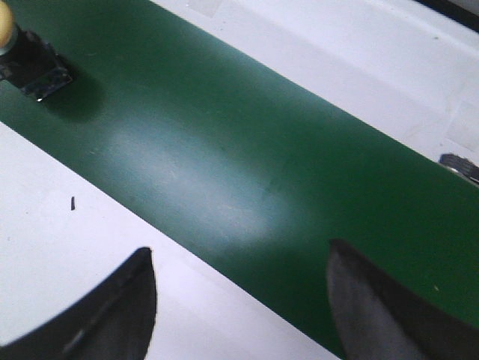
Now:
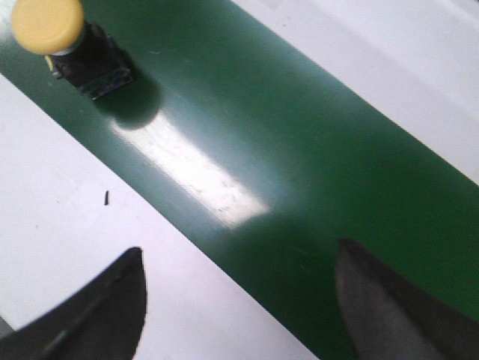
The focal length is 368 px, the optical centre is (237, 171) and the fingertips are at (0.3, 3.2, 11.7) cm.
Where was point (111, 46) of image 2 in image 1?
[46, 48]
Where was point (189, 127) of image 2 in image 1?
[135, 121]
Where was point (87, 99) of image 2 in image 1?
[32, 100]
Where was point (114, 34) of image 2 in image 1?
[51, 41]
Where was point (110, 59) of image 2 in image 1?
[45, 59]
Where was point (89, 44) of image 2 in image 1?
[23, 47]
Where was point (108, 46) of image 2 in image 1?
[44, 49]
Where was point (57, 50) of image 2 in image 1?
out of view
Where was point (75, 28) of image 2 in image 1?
[6, 30]
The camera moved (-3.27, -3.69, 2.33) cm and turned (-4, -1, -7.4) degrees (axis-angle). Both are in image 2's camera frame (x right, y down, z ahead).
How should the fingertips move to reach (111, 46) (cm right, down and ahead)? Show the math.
In image 1: (46, 48)
Lens distortion: small
Corrected for the turn = (46, 48) rotated by (4, 1, 7.4) degrees = (68, -4)
Parallax in y = -4 − 46 = -50 px
Pixels from centre = -4 − 171 = -175 px
Depth = (focal length × move down − pixels from centre × move ahead) / parallax = (368 × (-3.69) − (-175) × 2.33) / (-50) = (-1357.92 − (-407.75)) / (-50) = -950.17 / (-50) = 19.0 cm
Right of the camera = (x − centre x) × depth / focal length = (111 − 237) × 19.0 / 368 = -6.5 cm
Down from the camera = (y − centre y) × depth / focal length = (46 − 171) × 19.0 / 368 = -6.5 cm
From the fingertips = (right, down, depth) − fingertips = (-6.5, -6.5, 19.0) − (0.3, 3.2, 11.7) = (-6.8, -9.7, 7.3) cm
If I closed now, would that point be between the fingertips? no
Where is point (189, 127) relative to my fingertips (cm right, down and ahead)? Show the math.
In image 1: (135, 121)
Lens distortion: small
Corrected for the turn = (135, 121) rotated by (4, 1, 7.4) degrees = (150, 82)
Parallax in y = 82 − 127 = -45 px
Pixels from centre = 82 − 171 = -89 px
Depth = (focal length × move down − pixels from centre × move ahead) / parallax = (368 × (-3.69) − (-89) × 2.33) / (-45) = (-1357.92 − (-207.37)) / (-45) = -1150.55 / (-45) = 25.6 cm
Right of the camera = (x − centre x) × depth / focal length = (189 − 237) × 25.6 / 368 = -3.3 cm
Down from the camera = (y − centre y) × depth / focal length = (127 − 171) × 25.6 / 368 = -3.1 cm
From the fingertips = (right, down, depth) − fingertips = (-3.3, -3.1, 25.6) − (0.3, 3.2, 11.7) = (-3.6, -6.3, 13.9) cm
If I closed now, would that point be between the fingertips? no
